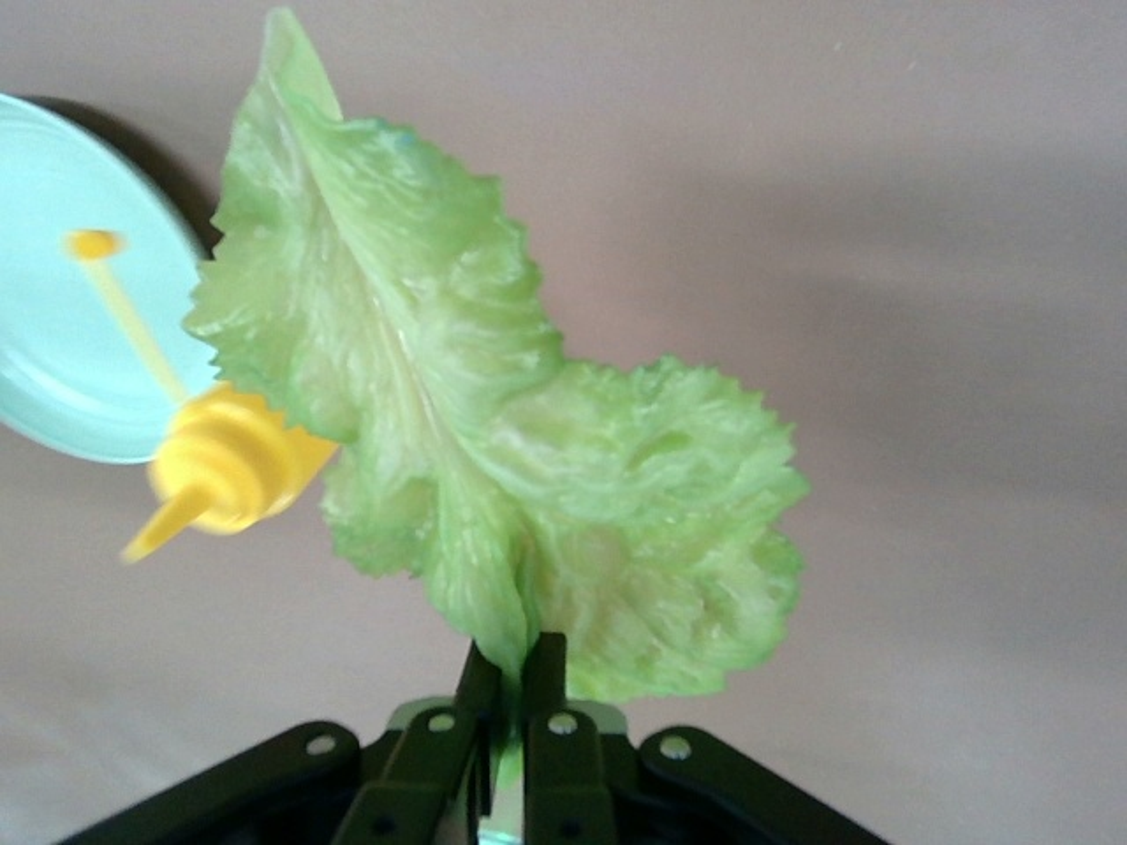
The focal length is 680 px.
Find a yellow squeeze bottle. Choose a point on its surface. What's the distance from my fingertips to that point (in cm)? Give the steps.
Where the fingertips would meet: pixel (523, 674), depth ≈ 16.4 cm
Yellow squeeze bottle: pixel (229, 467), depth ≈ 21.2 cm
Forward = object depth − fingertip depth = 21.2 − 16.4 = 4.8 cm
Right of the fingertips ≈ -9.5 cm
Down from the fingertips ≈ -4.7 cm
Distance = √(forward² + right² + down²) = √(4.8² + (-9.5)² + (-4.7)²) = 11.6 cm
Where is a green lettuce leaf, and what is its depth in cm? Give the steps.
Position in the image: (585, 500)
Edges: (221, 206), (768, 654)
Apparent span = √((768 − 221)² + (654 − 206)²) = 707 px
True span ≈ 15.6 cm
Depth = focal length × true span ÷ apparent span = 680 × 15.6 ÷ 707 = 15.0 cm
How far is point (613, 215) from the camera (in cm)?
29.6
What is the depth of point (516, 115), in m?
0.283
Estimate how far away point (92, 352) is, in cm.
38.4
